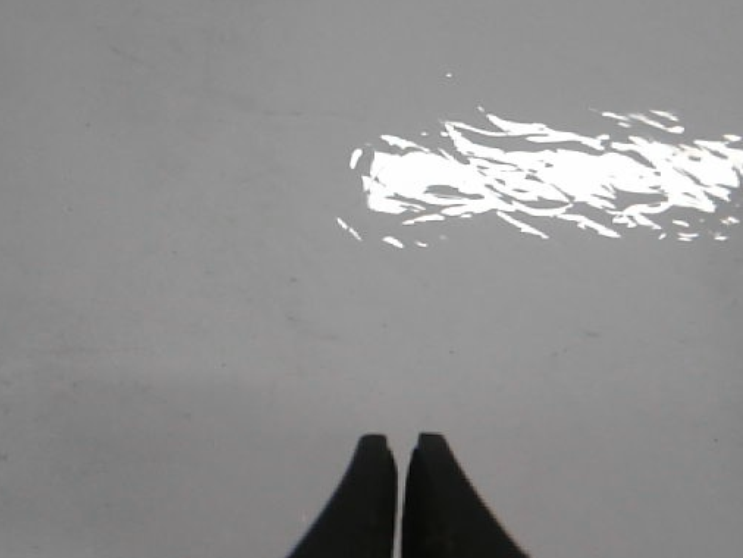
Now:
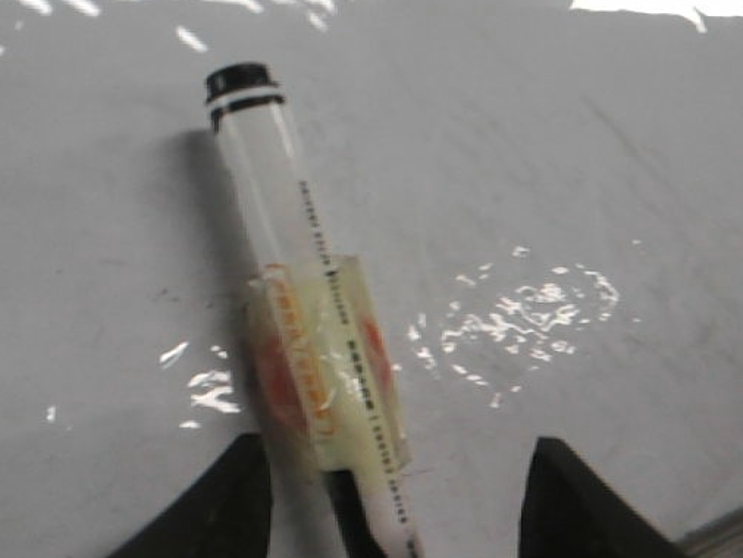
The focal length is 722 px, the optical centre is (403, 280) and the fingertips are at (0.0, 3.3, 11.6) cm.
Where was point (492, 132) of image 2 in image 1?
out of view
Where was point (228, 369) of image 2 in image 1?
out of view
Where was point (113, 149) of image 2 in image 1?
[742, 193]
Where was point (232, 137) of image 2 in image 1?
out of view
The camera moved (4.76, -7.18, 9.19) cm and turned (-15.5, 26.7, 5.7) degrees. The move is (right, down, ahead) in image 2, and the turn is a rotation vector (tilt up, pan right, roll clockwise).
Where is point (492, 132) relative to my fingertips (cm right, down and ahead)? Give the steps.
Same point in image 1: out of view, so can't triangulate
Estimated depth ≈ 19.7 cm
Right of the camera = (x - centre x) · depth / focal length = (492 - 403) · 19.7 / 722 = 2.4 cm
Down from the camera = (y - centre y) · depth / focal length = (132 - 280) · 19.7 / 722 = -4.0 cm
Offset = (right, down, depth) - fingertips = (2.4, -4.0, 19.7) - (0.0, 3.3, 11.6) = (2.4, -7.3, 8.1) cm
If I closed now, would that point be between the fingertips? no
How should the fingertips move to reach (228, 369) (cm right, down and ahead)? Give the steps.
Same point in image 1: out of view, so can't triangulate
Estimated depth ≈ 15.5 cm
Right of the camera = (x - centre x) · depth / focal length = (228 - 403) · 15.5 / 722 = -3.8 cm
Down from the camera = (y - centre y) · depth / focal length = (369 - 280) · 15.5 / 722 = 1.9 cm
Offset = (right, down, depth) - fingertips = (-3.8, 1.9, 15.5) - (0.0, 3.3, 11.6) = (-3.8, -1.4, 3.9) cm
If I closed now, would that point be between the fingertips? no
